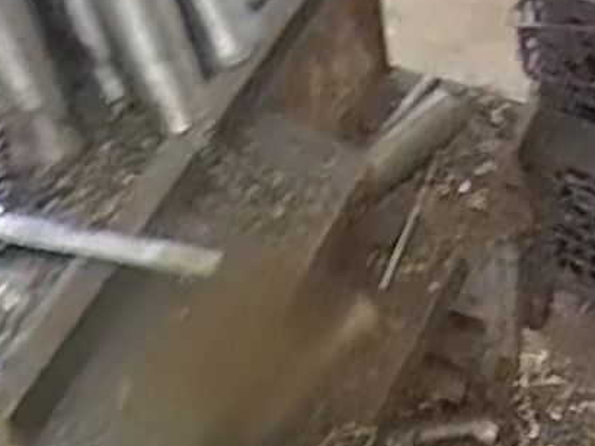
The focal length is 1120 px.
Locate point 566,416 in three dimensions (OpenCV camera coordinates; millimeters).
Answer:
(377, 271, 1556)

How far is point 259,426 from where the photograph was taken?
1050 millimetres

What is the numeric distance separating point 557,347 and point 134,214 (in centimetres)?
98.0

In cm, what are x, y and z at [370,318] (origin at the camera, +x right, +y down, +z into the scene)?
(6.9, 9.1, 106.6)

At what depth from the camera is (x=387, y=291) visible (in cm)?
108.6

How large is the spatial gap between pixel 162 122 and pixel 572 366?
0.988 m

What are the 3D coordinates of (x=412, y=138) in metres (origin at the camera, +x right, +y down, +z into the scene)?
(0.119, -0.087, 1.160)

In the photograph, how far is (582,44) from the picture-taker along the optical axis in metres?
1.205

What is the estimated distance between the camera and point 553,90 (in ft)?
4.193

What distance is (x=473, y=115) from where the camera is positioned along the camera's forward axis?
3.897 ft

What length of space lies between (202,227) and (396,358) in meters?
0.287

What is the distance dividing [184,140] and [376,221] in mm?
348

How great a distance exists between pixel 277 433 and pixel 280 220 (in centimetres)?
27.6

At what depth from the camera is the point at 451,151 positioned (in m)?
1.165

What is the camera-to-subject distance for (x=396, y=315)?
3.519 feet

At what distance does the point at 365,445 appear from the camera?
988mm

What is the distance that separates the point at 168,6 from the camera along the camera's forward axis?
2.500ft
